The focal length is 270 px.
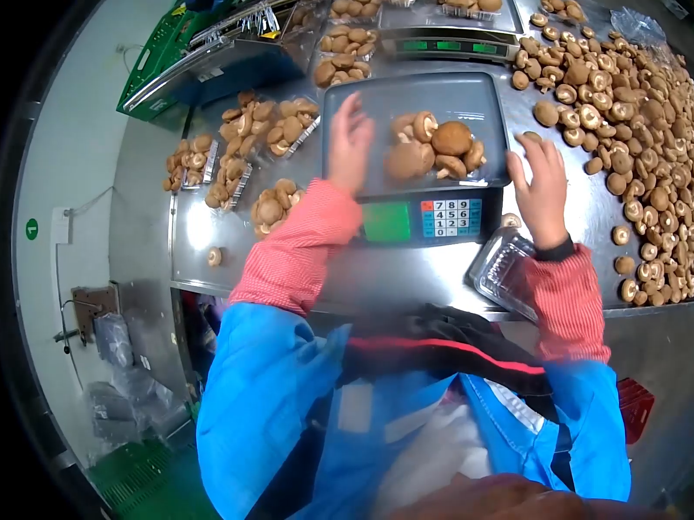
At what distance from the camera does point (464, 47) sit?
421mm

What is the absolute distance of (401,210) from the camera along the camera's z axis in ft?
1.547

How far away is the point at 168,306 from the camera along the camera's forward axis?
79.9cm

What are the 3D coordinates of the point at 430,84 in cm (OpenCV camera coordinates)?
(13.2, -31.4, 38.2)

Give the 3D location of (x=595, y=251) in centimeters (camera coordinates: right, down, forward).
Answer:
(54.2, -1.8, 39.9)

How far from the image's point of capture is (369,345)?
25.8cm

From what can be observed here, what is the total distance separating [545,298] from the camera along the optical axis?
262mm

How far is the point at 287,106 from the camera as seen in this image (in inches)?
21.82

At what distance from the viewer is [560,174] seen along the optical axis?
0.762 ft

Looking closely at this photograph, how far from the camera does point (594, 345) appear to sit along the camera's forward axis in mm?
218

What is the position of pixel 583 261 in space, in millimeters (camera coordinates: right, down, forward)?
(276, 3, 224)

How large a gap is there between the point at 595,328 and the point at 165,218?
1138 mm

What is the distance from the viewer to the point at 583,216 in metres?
0.412
